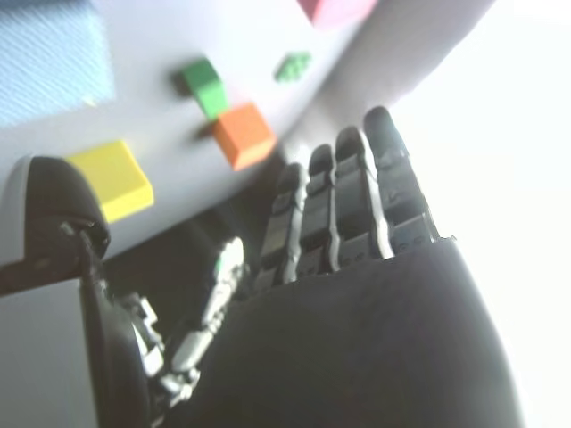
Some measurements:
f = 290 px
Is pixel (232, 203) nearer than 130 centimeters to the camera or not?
Yes.

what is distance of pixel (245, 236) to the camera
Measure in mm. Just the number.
1056

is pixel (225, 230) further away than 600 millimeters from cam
Yes.

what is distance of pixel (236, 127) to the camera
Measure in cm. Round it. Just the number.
43

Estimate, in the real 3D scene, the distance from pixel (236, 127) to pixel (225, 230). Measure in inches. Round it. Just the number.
27

